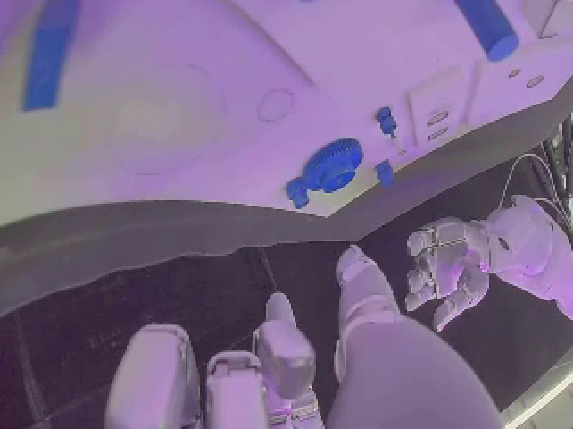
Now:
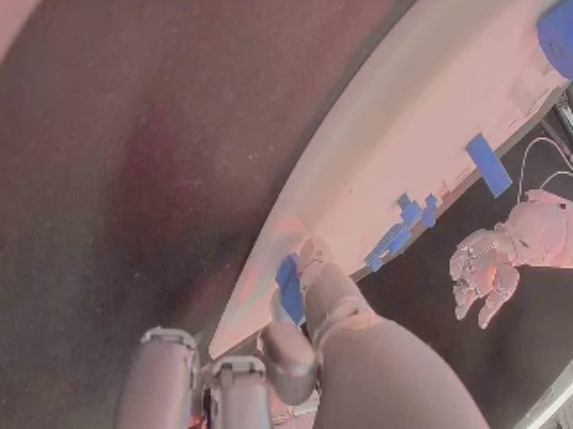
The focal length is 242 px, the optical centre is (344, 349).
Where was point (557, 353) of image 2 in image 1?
[500, 393]
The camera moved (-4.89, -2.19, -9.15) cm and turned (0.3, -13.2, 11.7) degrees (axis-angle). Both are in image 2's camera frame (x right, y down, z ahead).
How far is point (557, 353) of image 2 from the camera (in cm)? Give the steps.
Match in image 1: (500, 393)
Lens distortion: too large to triangulate
Depth ≈ 104.6 cm
